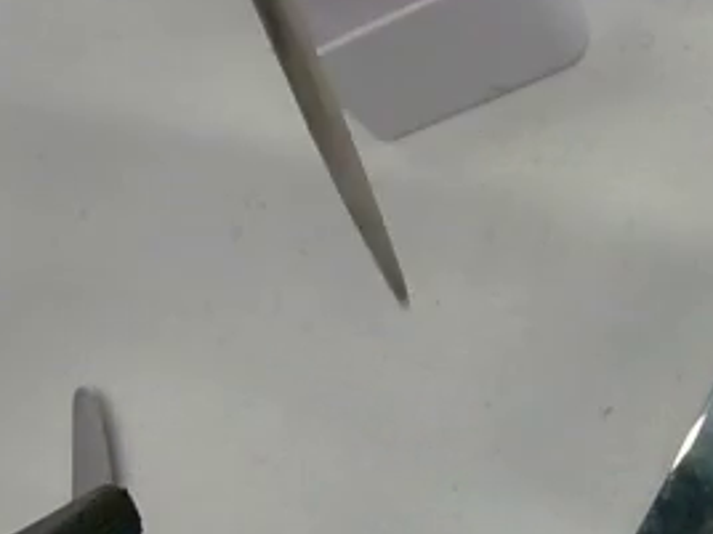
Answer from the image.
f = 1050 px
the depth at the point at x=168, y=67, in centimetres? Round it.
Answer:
Around 49 centimetres.
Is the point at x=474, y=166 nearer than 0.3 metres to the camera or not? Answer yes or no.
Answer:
No.
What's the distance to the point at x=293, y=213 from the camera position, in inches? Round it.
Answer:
Around 17 inches.
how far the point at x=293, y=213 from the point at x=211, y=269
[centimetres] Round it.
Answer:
Around 4 centimetres.
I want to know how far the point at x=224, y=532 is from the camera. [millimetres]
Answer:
Around 403 millimetres.
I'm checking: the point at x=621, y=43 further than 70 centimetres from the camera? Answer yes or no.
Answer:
No.
